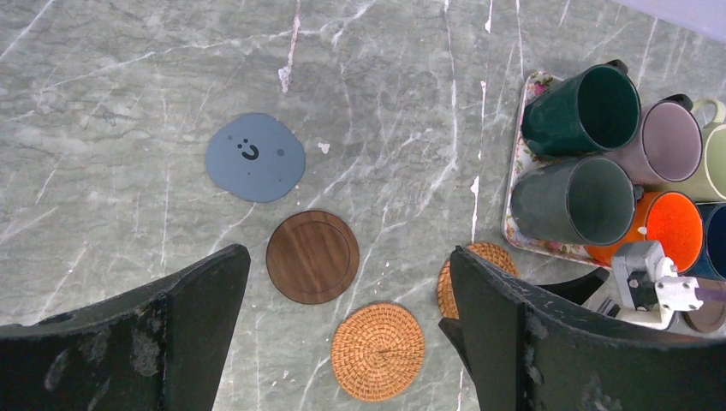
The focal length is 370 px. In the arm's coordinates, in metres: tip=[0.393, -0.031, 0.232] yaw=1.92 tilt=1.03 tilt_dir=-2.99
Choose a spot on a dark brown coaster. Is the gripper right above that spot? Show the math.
Dark brown coaster: at (313, 256)
Spot straight below the gripper: (285, 248)
Offset right in the picture ≈ 0.027 m
Offset up in the picture ≈ -0.007 m
Picture right, in the arm's axes = (cos(yaw), sin(yaw)) = (cos(1.92), sin(1.92)) = (-0.342, 0.940)
Picture up, in the arm's axes = (-sin(yaw), cos(yaw)) = (-0.940, -0.342)
Move = offset right × picture right + offset up × picture up = 0.027 × (-0.342, 0.940) + (-0.007) × (-0.940, -0.342) = (-0.003, 0.028) m
New position = tip + move = (0.393, -0.031) + (-0.003, 0.028) = (0.390, -0.003) m
Distance to move = √((-0.003)² + 0.028²) = 0.028 m
Lined up (within 0.02 m)? 0.028 ≥ 0.02, so no
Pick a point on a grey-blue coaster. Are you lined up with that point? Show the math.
Grey-blue coaster: at (255, 151)
Spot straight below the gripper: (285, 248)
Offset right in the picture ≈ -0.031 m
Offset up in the picture ≈ 0.091 m
Picture right, in the arm's axes = (cos(yaw), sin(yaw)) = (cos(1.92), sin(1.92)) = (-0.342, 0.940)
Picture up, in the arm's axes = (-sin(yaw), cos(yaw)) = (-0.940, -0.342)
Move = offset right × picture right + offset up × picture up = -0.031 × (-0.342, 0.940) + 0.091 × (-0.940, -0.342) = (-0.075, -0.060) m
New position = tip + move = (0.393, -0.031) + (-0.075, -0.060) = (0.318, -0.091) m
Distance to move = √((-0.075)² + (-0.060)²) = 0.096 m
Lined up (within 0.02 m)? 0.096 ≥ 0.02, so no
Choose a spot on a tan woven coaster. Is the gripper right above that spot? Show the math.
Tan woven coaster: at (377, 355)
Spot straight below the gripper: (285, 248)
Offset right in the picture ≈ 0.095 m
Offset up in the picture ≈ -0.106 m
Picture right, in the arm's axes = (cos(yaw), sin(yaw)) = (cos(1.92), sin(1.92)) = (-0.342, 0.940)
Picture up, in the arm's axes = (-sin(yaw), cos(yaw)) = (-0.940, -0.342)
Move = offset right × picture right + offset up × picture up = 0.095 × (-0.342, 0.940) + (-0.106) × (-0.940, -0.342) = (0.067, 0.126) m
New position = tip + move = (0.393, -0.031) + (0.067, 0.126) = (0.460, 0.095) m
Distance to move = √(0.067² + 0.126²) = 0.143 m
Lined up (within 0.02 m)? 0.143 ≥ 0.02, so no
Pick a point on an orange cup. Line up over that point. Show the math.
Orange cup: at (666, 222)
Spot straight below the gripper: (285, 248)
Offset right in the picture ≈ 0.405 m
Offset up in the picture ≈ 0.033 m
Picture right, in the arm's axes = (cos(yaw), sin(yaw)) = (cos(1.92), sin(1.92)) = (-0.342, 0.940)
Picture up, in the arm's axes = (-sin(yaw), cos(yaw)) = (-0.940, -0.342)
Move = offset right × picture right + offset up × picture up = 0.405 × (-0.342, 0.940) + 0.033 × (-0.940, -0.342) = (-0.170, 0.369) m
New position = tip + move = (0.393, -0.031) + (-0.170, 0.369) = (0.223, 0.338) m
Distance to move = √((-0.170)² + 0.369²) = 0.406 m
Lined up to begin with (within 0.02 m)? 0.406 ≥ 0.02, so no
